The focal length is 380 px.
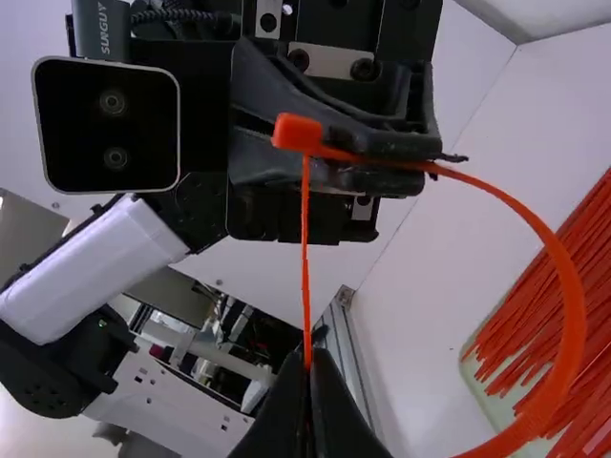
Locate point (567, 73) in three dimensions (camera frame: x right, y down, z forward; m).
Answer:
(0.392, -0.240, 0.557)

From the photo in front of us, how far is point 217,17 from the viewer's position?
174 millimetres

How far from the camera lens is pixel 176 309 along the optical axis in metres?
1.791

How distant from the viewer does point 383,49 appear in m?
0.127

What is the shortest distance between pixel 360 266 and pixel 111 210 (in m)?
0.672

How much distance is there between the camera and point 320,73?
121 mm

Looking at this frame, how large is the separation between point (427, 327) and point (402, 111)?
534 millimetres

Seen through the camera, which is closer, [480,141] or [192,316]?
[480,141]

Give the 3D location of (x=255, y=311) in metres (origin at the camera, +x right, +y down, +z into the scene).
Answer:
(-0.263, 0.400, 1.919)

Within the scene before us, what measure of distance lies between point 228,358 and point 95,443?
1613 mm

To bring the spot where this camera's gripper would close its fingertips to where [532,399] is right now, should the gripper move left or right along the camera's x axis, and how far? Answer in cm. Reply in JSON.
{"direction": "right", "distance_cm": 22.2}

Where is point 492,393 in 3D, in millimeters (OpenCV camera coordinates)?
(206, 178, 411)

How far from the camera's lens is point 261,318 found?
190.5cm

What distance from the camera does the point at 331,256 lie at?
0.865 metres

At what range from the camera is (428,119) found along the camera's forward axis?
0.302 feet

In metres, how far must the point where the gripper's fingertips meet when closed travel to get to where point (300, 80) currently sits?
0.074

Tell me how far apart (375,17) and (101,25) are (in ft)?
0.296

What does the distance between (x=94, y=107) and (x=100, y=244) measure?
6.90 inches

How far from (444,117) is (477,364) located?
517 mm

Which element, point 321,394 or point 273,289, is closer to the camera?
point 321,394

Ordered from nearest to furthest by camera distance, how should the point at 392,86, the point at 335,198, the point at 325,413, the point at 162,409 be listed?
the point at 325,413 → the point at 392,86 → the point at 335,198 → the point at 162,409

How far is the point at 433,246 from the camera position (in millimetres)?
670

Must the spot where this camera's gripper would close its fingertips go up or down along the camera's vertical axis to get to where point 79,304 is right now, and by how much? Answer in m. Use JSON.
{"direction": "down", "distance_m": 0.022}

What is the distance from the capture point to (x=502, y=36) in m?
0.727

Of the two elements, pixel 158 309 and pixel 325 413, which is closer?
pixel 325 413

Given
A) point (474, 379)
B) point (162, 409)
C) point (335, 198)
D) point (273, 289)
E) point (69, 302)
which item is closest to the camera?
point (335, 198)

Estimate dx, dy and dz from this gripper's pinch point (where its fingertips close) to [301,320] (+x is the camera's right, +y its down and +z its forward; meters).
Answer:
(-0.014, 0.177, 0.820)
